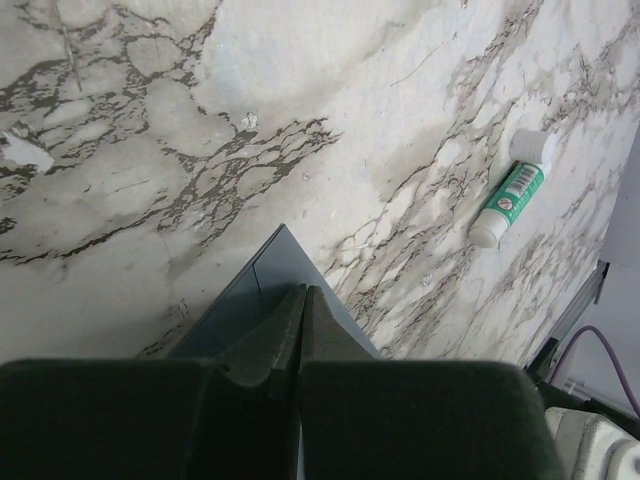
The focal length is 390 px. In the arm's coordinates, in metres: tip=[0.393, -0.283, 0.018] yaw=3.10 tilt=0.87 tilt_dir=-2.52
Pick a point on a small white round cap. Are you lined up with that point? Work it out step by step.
Small white round cap: at (490, 227)
Where the gripper would land if it went straight down: (297, 289)
Error right in the picture ≈ 0.138 m
Error up in the picture ≈ -0.004 m
Picture right, in the arm's axes = (cos(yaw), sin(yaw)) = (cos(3.10), sin(3.10)) = (-0.999, 0.042)
Picture up, in the arm's axes = (-sin(yaw), cos(yaw)) = (-0.042, -0.999)
Move = error right · picture right + error up · picture up = 0.138 · (-0.999, 0.042) + (-0.004) · (-0.042, -0.999) = (-0.138, 0.010) m
Target = tip + move = (0.393, -0.283) + (-0.138, 0.010) = (0.255, -0.273) m
Length of the move = √((-0.138)² + 0.010²) = 0.138 m
Lined up (within 0.02 m)? 0.138 ≥ 0.02, so no
